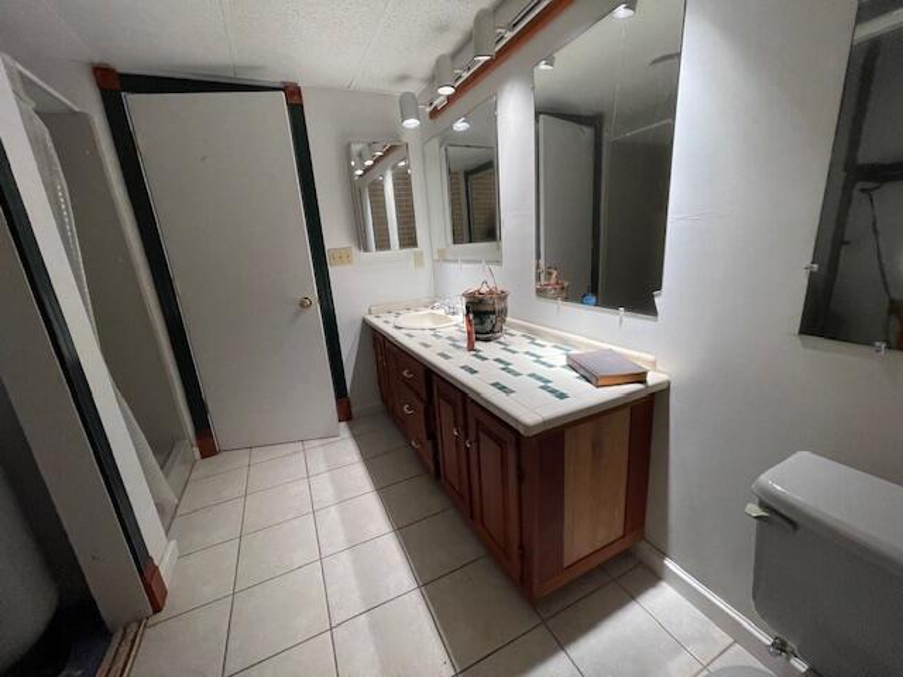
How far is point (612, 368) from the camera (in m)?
1.160
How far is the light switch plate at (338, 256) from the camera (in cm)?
243.6
